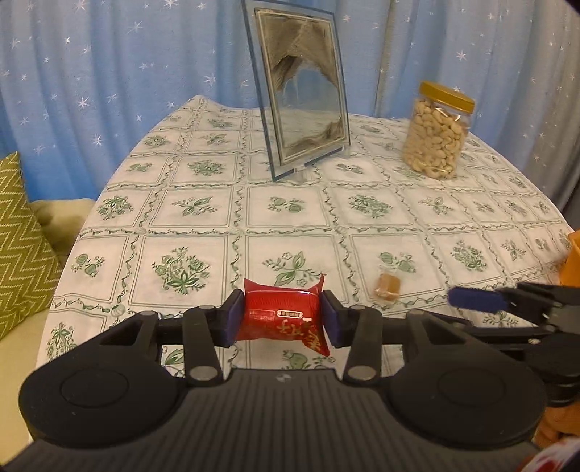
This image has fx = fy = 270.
[request] Tell me the distance between the camera and point (208, 89). In millimeters, please.
[reply] About 533 mm
[request] which is nearer, point (384, 291) or point (183, 200)
[reply] Point (384, 291)
[request] How far into the scene is point (116, 264), counting from the camera (millimeters)?
[reply] About 218 mm
[request] Figure out whether point (240, 313) or point (303, 151) is nearer the camera.
[reply] Point (240, 313)
